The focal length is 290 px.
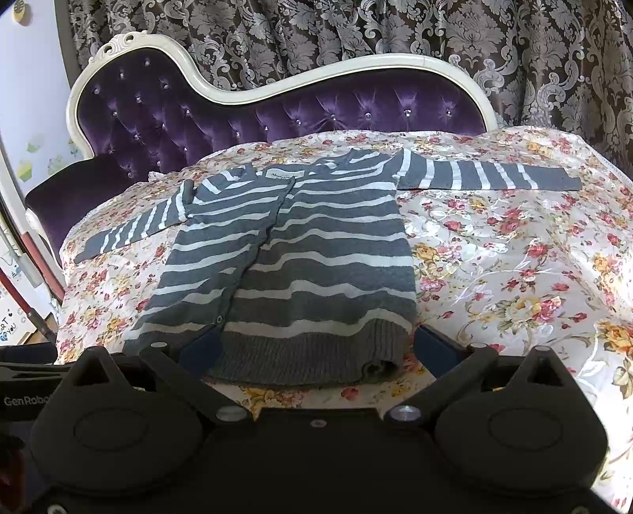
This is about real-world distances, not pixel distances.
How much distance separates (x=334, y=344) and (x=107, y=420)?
18.6 cm

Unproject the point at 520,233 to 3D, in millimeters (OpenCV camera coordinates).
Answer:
(212, -31, 263)

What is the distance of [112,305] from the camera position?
0.350 meters

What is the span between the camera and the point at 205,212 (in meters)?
0.427

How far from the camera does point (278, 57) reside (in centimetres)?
64.4

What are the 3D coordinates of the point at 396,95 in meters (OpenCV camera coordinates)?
(0.175, -0.385, 0.591)

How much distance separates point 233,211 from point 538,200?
43.6 cm

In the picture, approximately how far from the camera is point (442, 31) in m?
0.497

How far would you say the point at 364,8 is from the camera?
0.506 meters

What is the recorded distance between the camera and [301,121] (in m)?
0.690

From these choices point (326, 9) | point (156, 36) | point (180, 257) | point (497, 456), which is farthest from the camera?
point (156, 36)

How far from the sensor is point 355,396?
0.608 ft

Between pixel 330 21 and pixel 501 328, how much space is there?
72.8cm

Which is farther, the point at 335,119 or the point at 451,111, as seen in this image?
the point at 335,119

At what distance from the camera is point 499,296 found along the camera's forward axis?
8.11 inches

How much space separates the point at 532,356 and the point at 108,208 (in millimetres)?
895

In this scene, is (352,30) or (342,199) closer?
(342,199)

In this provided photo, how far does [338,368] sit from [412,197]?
0.859 ft

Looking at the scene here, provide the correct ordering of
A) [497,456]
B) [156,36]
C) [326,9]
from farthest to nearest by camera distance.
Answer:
[156,36], [326,9], [497,456]

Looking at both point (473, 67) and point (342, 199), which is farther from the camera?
point (473, 67)

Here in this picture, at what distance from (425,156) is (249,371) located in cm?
45.5

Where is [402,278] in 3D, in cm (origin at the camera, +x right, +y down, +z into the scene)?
(7.6, 1.5, 26.8)

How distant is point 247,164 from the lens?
1.803ft
